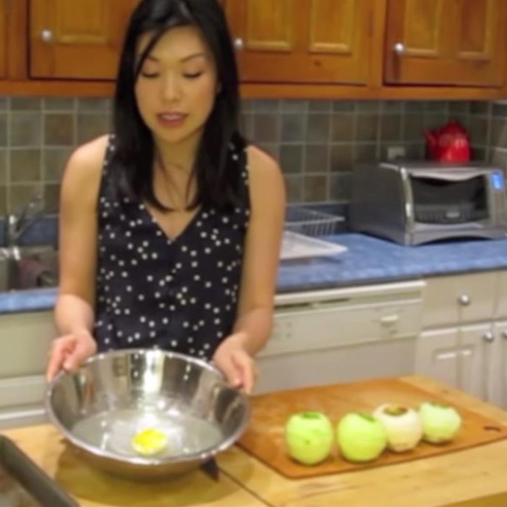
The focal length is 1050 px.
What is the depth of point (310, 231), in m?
3.293
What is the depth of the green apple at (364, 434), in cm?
150.3
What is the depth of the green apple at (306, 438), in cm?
149.8
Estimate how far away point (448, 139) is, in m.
3.506
